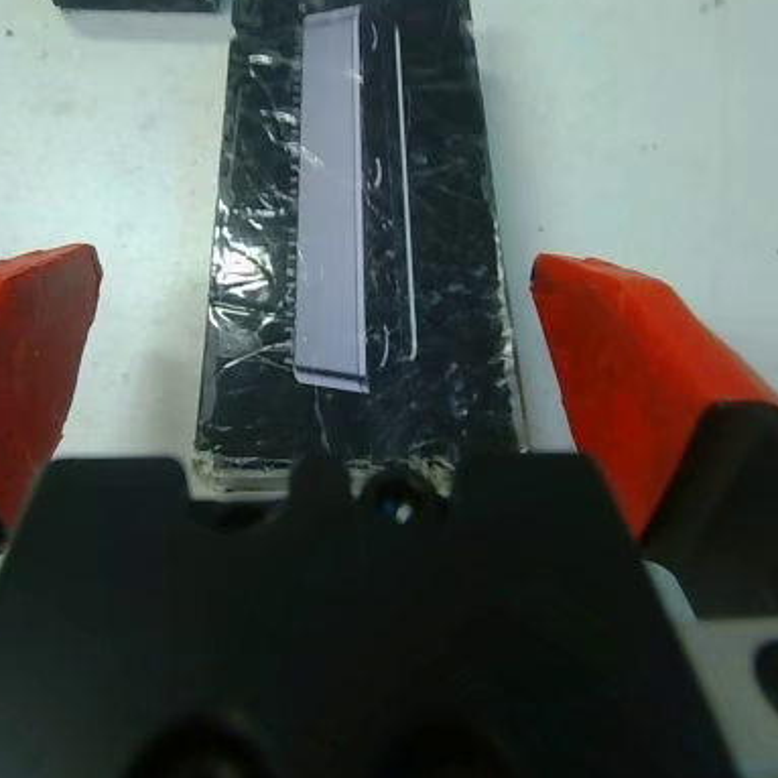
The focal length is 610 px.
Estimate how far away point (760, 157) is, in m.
0.146
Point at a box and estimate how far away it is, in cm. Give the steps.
Location: (360, 315)
Opposite edges: (215, 237), (495, 220)
Size in pixels = sqrt((495 - 215)^2 + (237 - 220)^2) = 281 px
Actual size: about 5.3 cm
Distance = focal length * actual size / size in pixels = 610 * 5.3 / 281 = 11.5 cm
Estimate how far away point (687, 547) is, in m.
0.080
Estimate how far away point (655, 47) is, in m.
0.160
